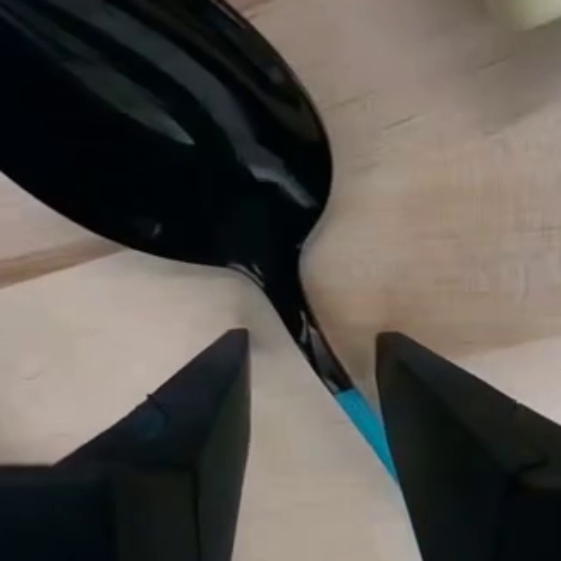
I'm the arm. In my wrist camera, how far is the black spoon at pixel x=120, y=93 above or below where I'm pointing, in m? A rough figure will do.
0.05 m up

